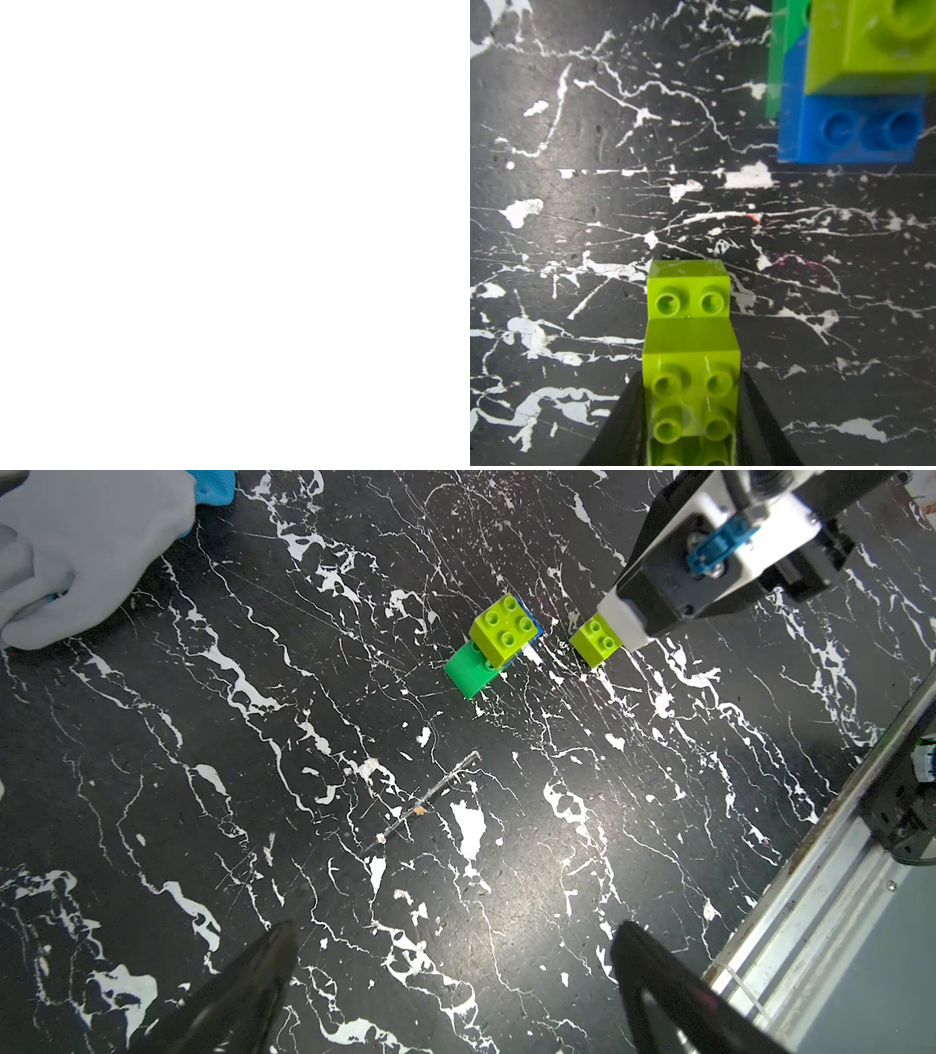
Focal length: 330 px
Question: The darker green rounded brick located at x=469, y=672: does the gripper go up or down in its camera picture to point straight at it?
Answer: Up.

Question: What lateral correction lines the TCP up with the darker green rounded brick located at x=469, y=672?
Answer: 0.8 centimeters right.

